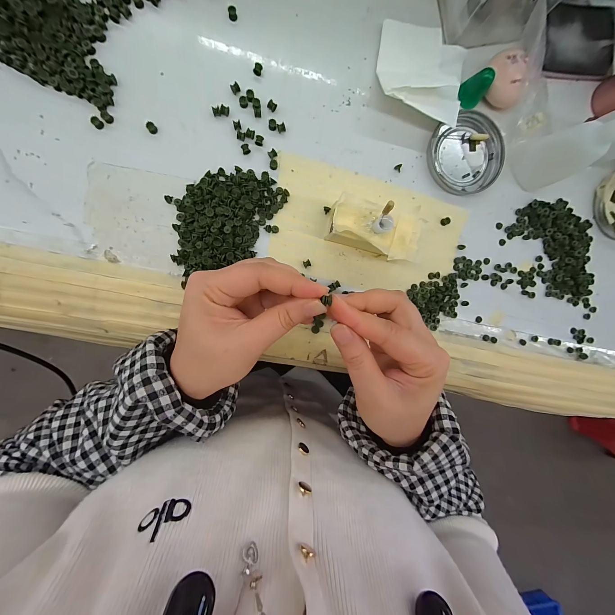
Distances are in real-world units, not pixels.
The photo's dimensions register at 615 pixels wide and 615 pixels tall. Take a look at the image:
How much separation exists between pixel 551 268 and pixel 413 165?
19.3 cm

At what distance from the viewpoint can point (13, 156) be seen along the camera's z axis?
220 mm

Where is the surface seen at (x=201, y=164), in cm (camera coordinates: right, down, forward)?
(-9.6, -13.1, 23.7)

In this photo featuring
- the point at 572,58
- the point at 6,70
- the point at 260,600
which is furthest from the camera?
the point at 572,58

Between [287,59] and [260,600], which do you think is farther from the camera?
[287,59]

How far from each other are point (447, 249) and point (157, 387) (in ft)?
0.95

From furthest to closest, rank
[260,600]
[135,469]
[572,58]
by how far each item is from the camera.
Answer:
1. [572,58]
2. [135,469]
3. [260,600]

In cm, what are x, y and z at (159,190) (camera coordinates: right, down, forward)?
(-13.4, -10.6, 23.5)

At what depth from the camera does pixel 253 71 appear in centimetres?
23.6

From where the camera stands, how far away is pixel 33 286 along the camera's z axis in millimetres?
220

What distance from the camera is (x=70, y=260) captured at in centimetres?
23.0

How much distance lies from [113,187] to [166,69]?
0.377 feet

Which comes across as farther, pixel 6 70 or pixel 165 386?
pixel 6 70

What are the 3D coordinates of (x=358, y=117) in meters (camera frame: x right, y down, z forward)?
(0.050, -0.185, 0.253)

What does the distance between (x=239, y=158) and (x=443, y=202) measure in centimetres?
20.7

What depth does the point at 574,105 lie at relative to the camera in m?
0.29

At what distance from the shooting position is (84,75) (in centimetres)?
21.5

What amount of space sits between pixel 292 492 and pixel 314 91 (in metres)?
0.34

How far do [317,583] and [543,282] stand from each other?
348 millimetres

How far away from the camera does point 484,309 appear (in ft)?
0.93

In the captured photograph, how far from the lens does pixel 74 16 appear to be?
212 mm

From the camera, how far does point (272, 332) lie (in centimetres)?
16.9

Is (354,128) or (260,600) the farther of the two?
(354,128)
